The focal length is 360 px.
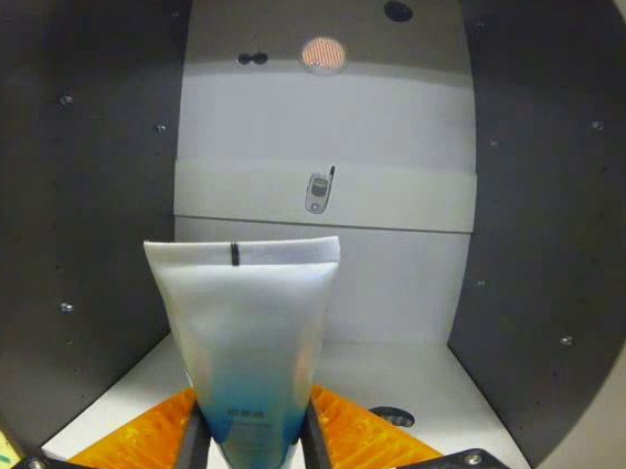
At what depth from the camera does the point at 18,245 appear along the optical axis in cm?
15.8

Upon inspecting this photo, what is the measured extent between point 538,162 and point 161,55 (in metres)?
0.372

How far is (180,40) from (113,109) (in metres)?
0.180

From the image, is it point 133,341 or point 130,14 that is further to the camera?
point 133,341

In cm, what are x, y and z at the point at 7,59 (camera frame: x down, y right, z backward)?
(-11.4, -16.3, -12.2)

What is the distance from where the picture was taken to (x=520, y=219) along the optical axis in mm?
278

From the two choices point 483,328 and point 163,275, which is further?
point 483,328

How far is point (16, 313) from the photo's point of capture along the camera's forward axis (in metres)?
0.154

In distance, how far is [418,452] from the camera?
82 millimetres

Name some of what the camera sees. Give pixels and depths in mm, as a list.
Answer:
- white cabinet floor (405, 372): 342 mm

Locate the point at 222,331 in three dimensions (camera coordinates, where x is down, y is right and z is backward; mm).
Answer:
(28, -22, -85)

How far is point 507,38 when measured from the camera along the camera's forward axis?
259 millimetres

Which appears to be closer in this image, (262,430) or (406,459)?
(406,459)

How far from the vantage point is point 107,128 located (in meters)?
0.241

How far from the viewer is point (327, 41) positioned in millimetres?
368

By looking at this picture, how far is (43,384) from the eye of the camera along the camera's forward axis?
0.170 m

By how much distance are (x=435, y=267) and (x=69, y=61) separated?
404 mm

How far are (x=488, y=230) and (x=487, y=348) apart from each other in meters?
0.133
